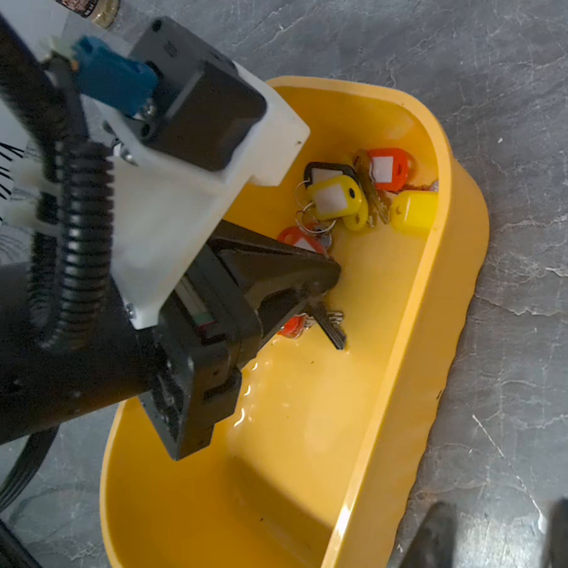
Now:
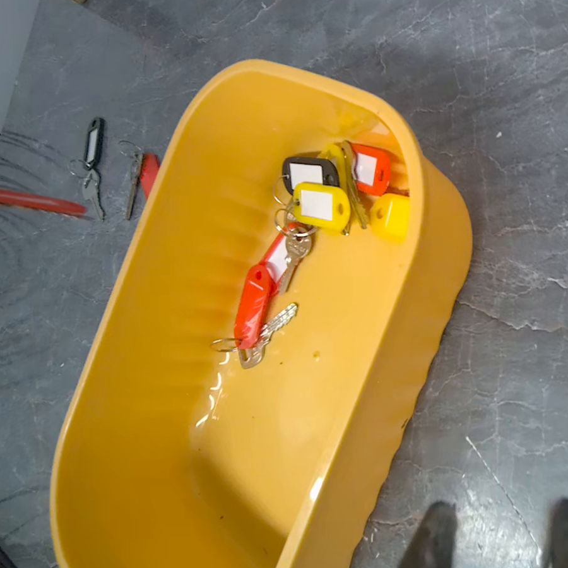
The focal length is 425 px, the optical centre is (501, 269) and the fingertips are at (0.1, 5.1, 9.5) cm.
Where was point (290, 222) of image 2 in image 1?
[308, 223]
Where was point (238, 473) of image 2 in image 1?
[275, 470]
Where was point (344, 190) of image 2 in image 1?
[363, 190]
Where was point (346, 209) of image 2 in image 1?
[366, 206]
